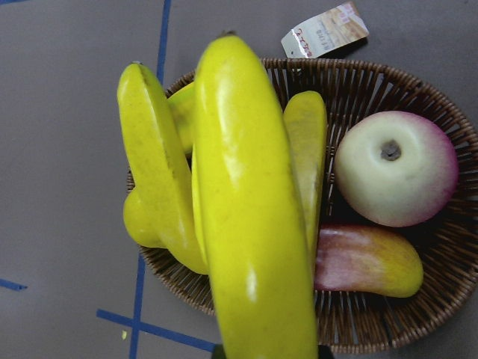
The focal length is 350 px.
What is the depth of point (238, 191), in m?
0.124
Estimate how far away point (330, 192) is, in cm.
30.2
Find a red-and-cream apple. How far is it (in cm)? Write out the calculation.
Pixel: (396, 166)
Edges: (357, 123), (436, 213)
Span in pixels = sqrt((436 - 357)**2 + (213 - 123)**2) = 120 px
Physical span ~ 8.0 cm
Distance from the camera = focal length * physical span / span in pixels = 350 * 8.0 / 120 = 23.3 cm
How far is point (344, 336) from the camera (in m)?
0.269
